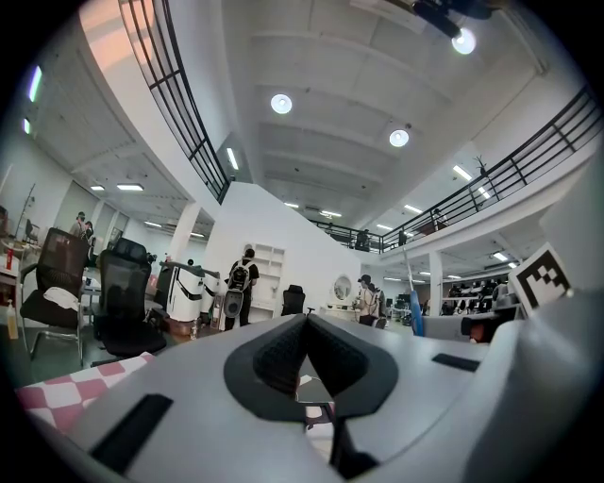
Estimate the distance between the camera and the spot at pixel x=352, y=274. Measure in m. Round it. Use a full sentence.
The camera depth at the spot at pixel x=352, y=274 is 3.6 m.
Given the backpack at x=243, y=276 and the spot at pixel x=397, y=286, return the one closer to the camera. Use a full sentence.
Between the backpack at x=243, y=276 and the spot at pixel x=397, y=286, the lens is nearest to the backpack at x=243, y=276.
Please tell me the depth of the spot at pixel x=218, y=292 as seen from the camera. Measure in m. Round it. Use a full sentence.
The distance between the lens and the spot at pixel x=218, y=292 is 2.6 m.
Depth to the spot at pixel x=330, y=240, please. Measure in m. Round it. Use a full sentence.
The distance from the camera to the spot at pixel x=330, y=240 is 3.7 m.
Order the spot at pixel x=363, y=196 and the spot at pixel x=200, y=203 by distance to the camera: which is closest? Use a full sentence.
In the depth comparison of the spot at pixel x=363, y=196 and the spot at pixel x=200, y=203, the closer one is the spot at pixel x=200, y=203.
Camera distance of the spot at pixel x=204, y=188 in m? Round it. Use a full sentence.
Looking through the camera, the spot at pixel x=204, y=188 is about 2.6 m away.
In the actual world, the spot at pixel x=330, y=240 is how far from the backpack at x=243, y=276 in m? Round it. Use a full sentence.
The spot at pixel x=330, y=240 and the backpack at x=243, y=276 sit about 2.4 m from each other.
